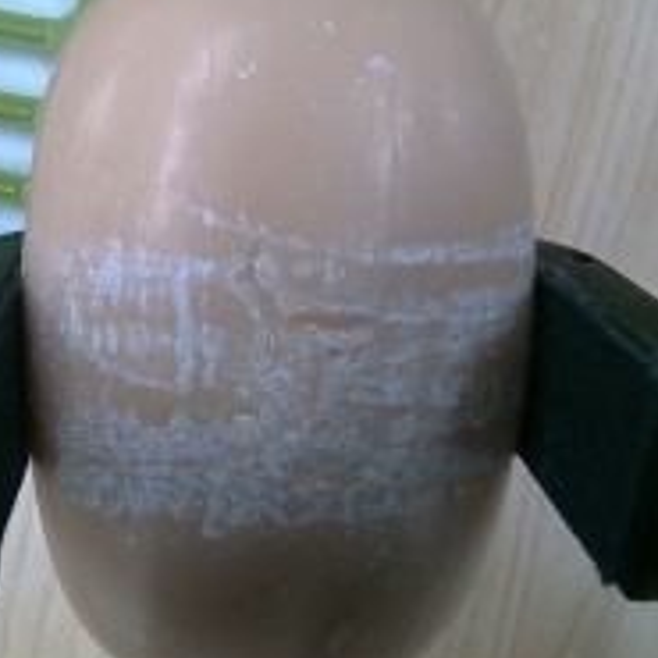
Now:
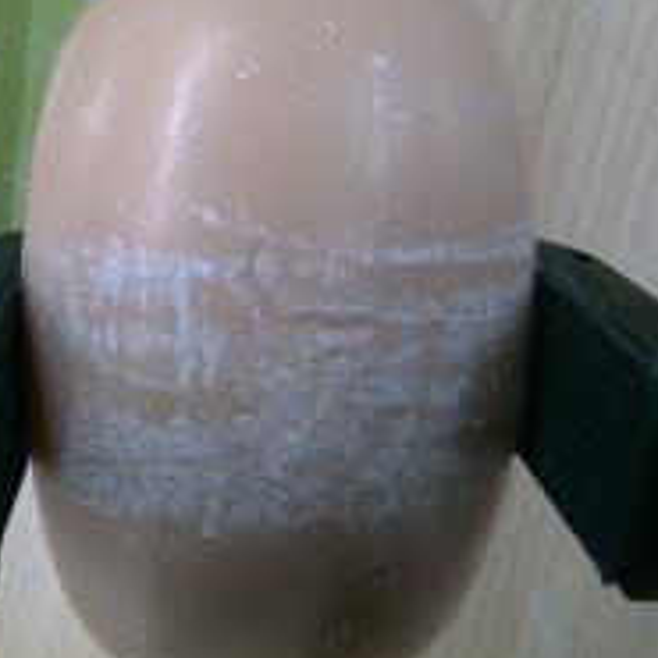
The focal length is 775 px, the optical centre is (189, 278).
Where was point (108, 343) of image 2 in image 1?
moved
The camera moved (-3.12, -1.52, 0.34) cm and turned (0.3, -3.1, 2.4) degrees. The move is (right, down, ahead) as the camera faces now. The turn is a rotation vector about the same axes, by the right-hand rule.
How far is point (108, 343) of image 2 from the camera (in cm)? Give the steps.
Same point in image 1: it moved, so can't triangulate
Estimated depth ≈ 6.9 cm
